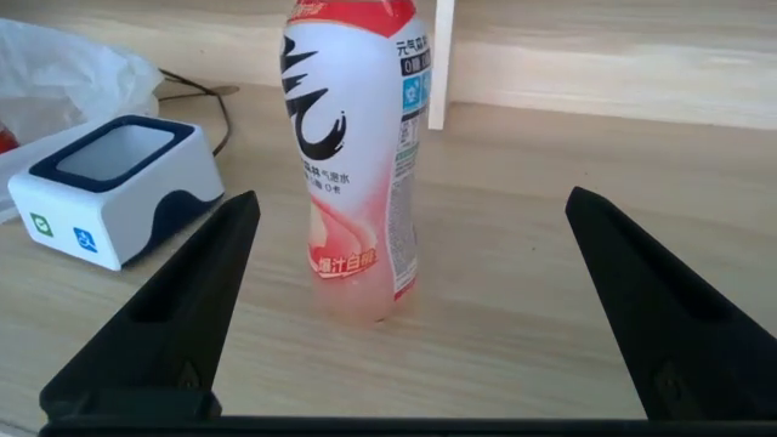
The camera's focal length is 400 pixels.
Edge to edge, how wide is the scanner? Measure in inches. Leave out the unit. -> 5.7
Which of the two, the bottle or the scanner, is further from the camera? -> scanner
